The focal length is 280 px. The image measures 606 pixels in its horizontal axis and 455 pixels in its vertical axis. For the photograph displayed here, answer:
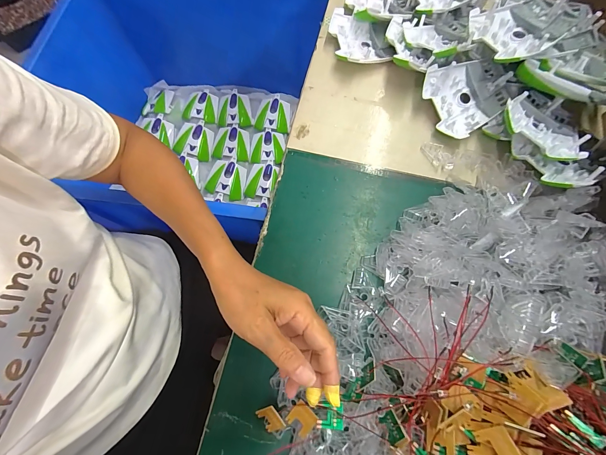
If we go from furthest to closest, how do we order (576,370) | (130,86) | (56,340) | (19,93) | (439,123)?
(130,86)
(439,123)
(56,340)
(576,370)
(19,93)

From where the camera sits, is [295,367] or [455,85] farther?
[455,85]

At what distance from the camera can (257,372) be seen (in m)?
0.310

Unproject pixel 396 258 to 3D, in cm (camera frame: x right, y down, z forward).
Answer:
(10.9, 3.6, 32.9)

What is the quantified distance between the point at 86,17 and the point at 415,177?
835 millimetres

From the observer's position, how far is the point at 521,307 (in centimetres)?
28.1

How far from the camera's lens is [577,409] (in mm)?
223

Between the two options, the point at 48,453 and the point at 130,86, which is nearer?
the point at 48,453

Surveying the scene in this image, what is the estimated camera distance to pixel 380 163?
1.270ft

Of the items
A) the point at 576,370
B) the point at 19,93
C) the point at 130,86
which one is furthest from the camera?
the point at 130,86

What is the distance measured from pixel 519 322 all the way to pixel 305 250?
232mm

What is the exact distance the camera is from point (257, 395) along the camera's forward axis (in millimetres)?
306

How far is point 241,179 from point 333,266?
0.433 meters

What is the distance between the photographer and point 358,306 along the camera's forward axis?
1.045ft

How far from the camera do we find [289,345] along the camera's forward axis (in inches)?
8.87

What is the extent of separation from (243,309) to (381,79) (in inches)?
15.36

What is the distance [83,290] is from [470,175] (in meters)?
0.487

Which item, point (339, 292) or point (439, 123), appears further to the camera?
point (439, 123)

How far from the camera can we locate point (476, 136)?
0.382 meters

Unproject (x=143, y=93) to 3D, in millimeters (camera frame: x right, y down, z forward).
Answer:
(-459, -384, 807)

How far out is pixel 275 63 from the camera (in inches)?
28.74

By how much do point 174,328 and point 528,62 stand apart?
0.582 metres

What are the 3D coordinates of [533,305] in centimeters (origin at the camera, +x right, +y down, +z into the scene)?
(23.1, 7.8, 28.3)
